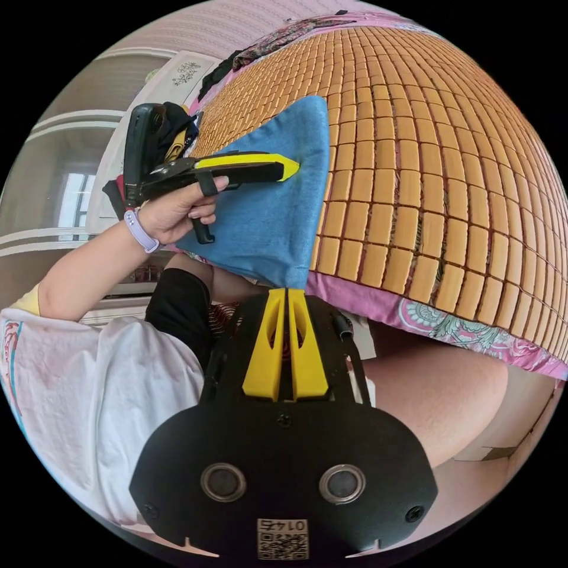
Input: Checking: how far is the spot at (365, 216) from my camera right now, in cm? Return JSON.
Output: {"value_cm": 14.0}
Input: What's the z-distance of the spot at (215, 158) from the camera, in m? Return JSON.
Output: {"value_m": 0.134}
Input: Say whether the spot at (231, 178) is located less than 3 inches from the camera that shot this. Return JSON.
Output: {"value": false}
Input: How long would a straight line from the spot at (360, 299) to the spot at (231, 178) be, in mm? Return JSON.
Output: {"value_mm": 187}
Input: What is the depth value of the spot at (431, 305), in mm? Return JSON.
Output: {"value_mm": 111}
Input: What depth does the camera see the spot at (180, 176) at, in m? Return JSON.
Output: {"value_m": 0.123}
